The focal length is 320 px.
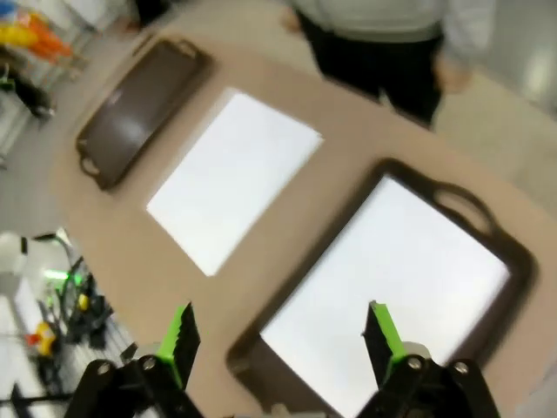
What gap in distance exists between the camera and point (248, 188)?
521mm

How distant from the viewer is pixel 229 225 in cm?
51.1

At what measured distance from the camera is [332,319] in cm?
41.0

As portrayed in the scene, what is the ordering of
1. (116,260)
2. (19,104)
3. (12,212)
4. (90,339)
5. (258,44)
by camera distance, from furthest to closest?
(19,104), (12,212), (258,44), (90,339), (116,260)

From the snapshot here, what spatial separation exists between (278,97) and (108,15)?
3.794 meters

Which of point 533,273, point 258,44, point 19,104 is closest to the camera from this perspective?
point 533,273

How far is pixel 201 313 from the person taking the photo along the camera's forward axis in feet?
1.578

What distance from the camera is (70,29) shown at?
2.713 m

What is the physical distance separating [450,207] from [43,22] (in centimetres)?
383.0

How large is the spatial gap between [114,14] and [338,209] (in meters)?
4.053

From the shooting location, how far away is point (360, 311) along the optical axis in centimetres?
40.2

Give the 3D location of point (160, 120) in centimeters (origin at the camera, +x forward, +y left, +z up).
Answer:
(64.1, 26.6, 21.8)

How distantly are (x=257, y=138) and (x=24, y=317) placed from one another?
1075mm

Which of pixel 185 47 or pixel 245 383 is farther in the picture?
pixel 185 47

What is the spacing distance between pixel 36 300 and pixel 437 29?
1.358 metres

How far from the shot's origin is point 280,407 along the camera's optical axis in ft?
1.263

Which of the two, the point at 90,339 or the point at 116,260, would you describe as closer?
the point at 116,260

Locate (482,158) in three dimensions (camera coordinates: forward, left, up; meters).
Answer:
(1.238, -0.941, 0.280)

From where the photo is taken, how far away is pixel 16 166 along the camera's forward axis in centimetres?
272.9

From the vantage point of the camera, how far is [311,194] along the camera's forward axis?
48.2 cm

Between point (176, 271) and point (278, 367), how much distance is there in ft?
0.791

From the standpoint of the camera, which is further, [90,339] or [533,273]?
[90,339]

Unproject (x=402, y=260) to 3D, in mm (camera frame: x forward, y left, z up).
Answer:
(404, -166, -57)
